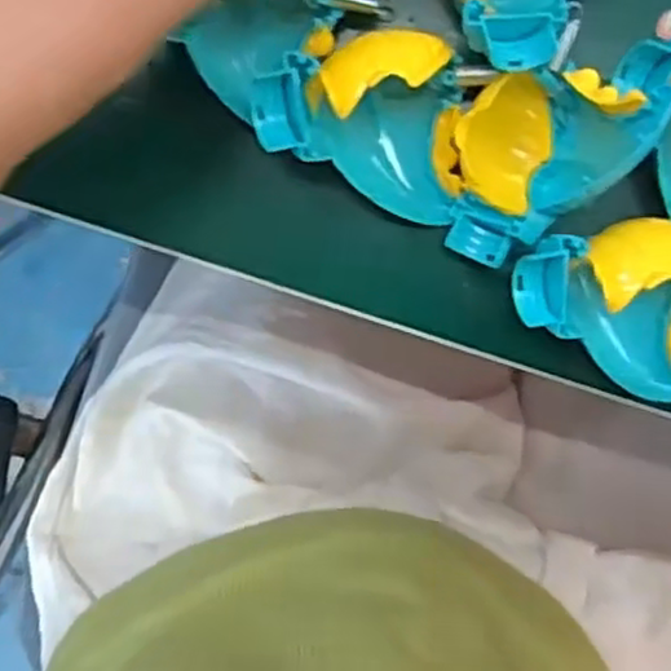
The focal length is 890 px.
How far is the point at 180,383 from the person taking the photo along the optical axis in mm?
487

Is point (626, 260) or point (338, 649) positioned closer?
point (626, 260)

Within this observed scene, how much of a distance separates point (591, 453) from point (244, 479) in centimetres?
18.9

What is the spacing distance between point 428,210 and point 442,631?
0.552 ft

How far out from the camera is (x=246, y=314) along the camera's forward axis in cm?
46.8

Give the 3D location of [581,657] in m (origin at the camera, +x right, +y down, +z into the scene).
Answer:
(0.112, 0.146, 0.404)

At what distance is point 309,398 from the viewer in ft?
1.51

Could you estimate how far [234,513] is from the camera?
454 millimetres

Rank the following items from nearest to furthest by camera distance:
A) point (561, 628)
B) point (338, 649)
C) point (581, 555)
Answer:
point (338, 649), point (561, 628), point (581, 555)

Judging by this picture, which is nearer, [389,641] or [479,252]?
[479,252]

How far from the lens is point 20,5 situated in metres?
0.21

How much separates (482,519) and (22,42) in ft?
1.09

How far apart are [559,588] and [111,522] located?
0.787ft

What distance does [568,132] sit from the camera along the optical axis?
0.28 m

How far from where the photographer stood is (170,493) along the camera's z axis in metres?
0.48

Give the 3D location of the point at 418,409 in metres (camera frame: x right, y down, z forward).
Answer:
(0.044, 0.039, 0.472)

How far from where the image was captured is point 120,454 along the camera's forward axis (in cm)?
50.9

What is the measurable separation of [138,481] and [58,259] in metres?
0.66

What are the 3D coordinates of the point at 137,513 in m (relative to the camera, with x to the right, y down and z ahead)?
(-0.103, 0.094, 0.490)

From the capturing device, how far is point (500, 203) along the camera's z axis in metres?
0.28

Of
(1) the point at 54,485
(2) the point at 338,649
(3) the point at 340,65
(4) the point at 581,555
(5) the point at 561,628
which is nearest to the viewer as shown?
(3) the point at 340,65

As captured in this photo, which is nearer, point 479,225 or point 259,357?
point 479,225

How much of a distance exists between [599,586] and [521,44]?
298 mm
